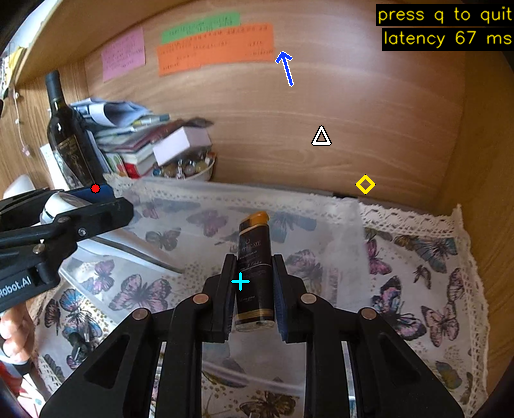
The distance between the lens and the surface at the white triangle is 27.0 cm.
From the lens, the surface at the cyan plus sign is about 10.5 cm away.
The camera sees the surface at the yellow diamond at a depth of 29.3 cm.
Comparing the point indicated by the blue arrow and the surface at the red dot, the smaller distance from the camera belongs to the surface at the red dot.
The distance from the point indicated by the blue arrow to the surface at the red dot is 27.2 cm.
